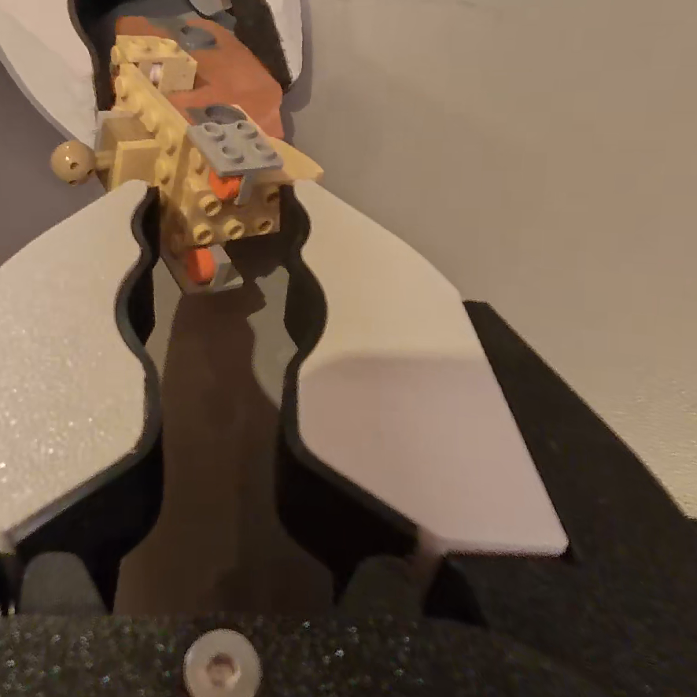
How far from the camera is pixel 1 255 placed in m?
0.206

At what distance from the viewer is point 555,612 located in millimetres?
68

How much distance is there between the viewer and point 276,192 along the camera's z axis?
0.134 metres

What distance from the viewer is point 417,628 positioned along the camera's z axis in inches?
2.36

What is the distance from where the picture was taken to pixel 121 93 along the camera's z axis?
13.8cm

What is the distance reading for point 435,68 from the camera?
17.7 cm

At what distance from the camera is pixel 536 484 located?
0.078 meters
